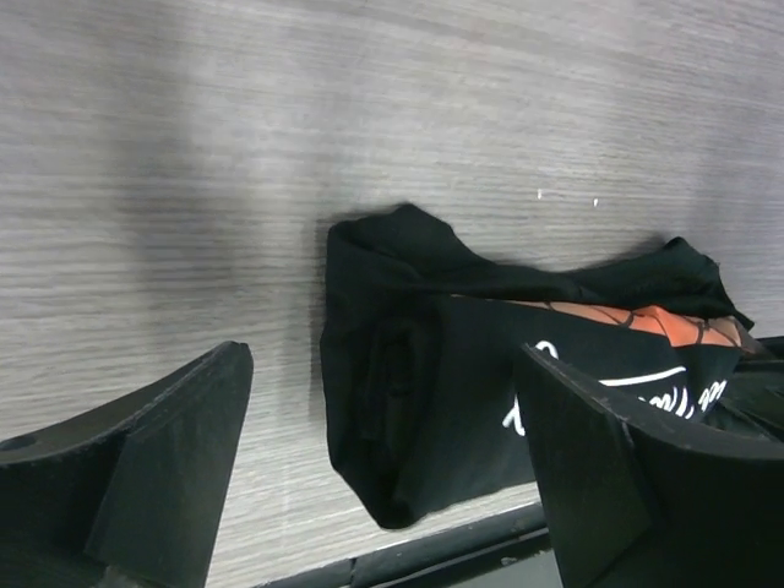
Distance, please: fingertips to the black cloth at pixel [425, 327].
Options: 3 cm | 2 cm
2 cm
